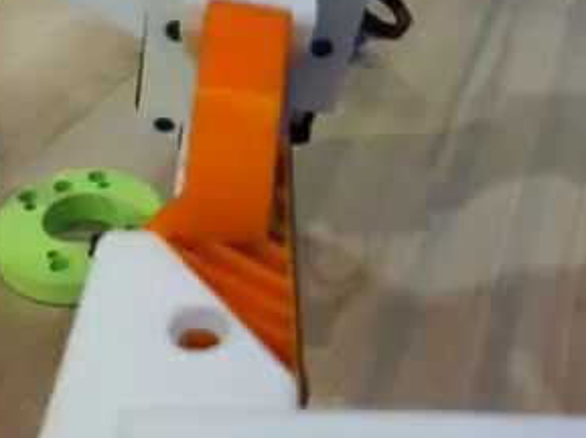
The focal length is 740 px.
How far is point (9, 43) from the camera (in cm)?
57.4
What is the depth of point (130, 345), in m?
0.13
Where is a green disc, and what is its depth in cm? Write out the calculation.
Pixel: (82, 203)
Opposite edges: (11, 286), (112, 170)
Size in pixels = sqrt((112 - 11)**2 + (286 - 170)**2) = 154 px
Physical size ~ 8.5 cm
Depth = focal length * physical size / size in pixels = 740 * 8.5 / 154 = 40.8 cm
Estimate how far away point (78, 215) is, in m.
0.41
